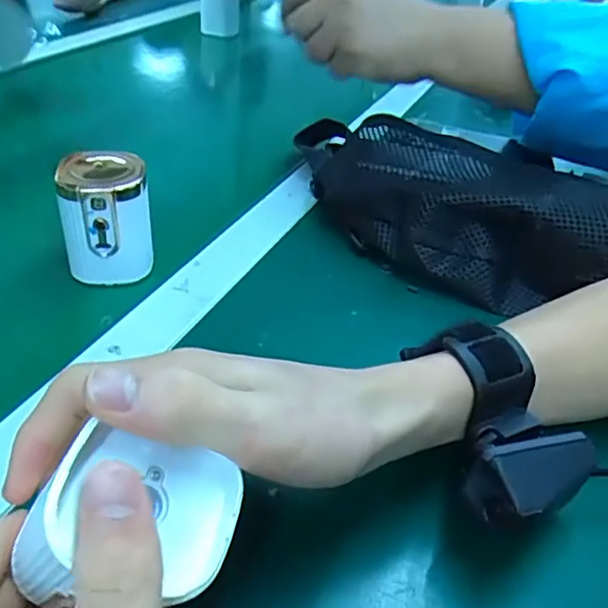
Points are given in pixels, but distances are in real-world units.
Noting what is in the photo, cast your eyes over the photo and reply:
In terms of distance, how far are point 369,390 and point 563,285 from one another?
0.225 metres

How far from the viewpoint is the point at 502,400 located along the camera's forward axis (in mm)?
262

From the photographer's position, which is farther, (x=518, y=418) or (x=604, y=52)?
(x=604, y=52)

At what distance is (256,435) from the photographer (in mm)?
190

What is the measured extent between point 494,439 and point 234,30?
0.811 metres

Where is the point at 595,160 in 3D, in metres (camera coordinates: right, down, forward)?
(0.215, -0.106, 0.443)

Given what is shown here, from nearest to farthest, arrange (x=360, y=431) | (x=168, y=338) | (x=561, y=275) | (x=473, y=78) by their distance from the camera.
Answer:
(x=360, y=431), (x=168, y=338), (x=561, y=275), (x=473, y=78)

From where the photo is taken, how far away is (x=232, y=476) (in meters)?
0.195

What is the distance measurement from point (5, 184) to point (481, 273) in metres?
0.600

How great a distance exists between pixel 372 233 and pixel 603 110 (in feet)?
0.555

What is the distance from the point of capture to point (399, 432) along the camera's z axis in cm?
23.1

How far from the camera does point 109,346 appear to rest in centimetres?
35.1

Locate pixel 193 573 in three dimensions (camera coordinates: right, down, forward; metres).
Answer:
(-0.032, 0.078, 0.174)

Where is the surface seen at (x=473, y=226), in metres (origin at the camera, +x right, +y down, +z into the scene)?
(0.112, -0.051, 0.398)

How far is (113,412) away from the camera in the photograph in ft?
0.579

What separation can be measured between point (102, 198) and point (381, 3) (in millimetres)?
244

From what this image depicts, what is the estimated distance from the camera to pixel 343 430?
210 mm

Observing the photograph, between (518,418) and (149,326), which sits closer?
(518,418)

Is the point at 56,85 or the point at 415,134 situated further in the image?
the point at 56,85

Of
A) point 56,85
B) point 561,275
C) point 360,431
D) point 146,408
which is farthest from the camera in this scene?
point 56,85

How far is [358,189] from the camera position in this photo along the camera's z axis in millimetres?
456

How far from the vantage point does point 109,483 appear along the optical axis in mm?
154

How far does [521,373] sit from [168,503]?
0.161m
